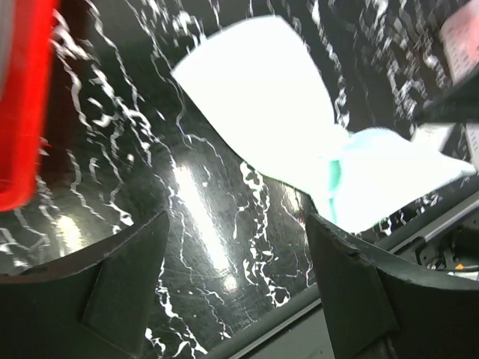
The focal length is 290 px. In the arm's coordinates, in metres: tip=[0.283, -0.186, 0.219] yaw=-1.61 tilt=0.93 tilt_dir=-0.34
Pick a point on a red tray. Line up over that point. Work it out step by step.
Red tray: pixel (25, 85)
Going straight down, the gripper lands at: (172, 199)
Error right in the picture ~ -0.126 m
Error up in the picture ~ 0.092 m
Picture right, in the arm's axes = (cos(yaw), sin(yaw)) = (cos(-1.61), sin(-1.61)) = (-0.039, -0.999)
Picture up, in the arm's axes = (-sin(yaw), cos(yaw)) = (0.999, -0.039)
Move = error right * picture right + error up * picture up = -0.126 * (-0.039, -0.999) + 0.092 * (0.999, -0.039) = (0.097, 0.122) m
New position = tip + move = (0.283, -0.186) + (0.097, 0.122) = (0.380, -0.064) m
Length of the move = sqrt(0.097**2 + 0.122**2) = 0.156 m
Lined up to begin with (within 0.02 m)? 0.156 >= 0.02, so no
